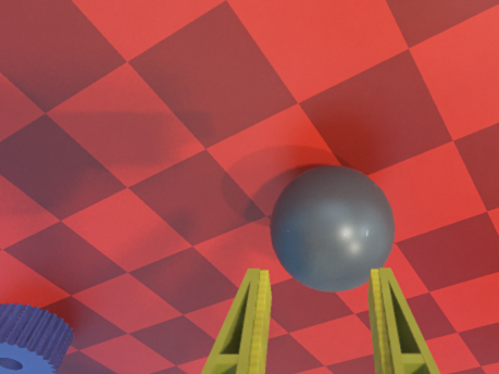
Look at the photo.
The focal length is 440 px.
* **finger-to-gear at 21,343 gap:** 21.1 centimetres.
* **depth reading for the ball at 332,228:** 13.9 centimetres.
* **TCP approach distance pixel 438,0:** 7.3 centimetres.
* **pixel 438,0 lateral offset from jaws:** 3.6 centimetres right.
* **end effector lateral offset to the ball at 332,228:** 0.4 centimetres right.
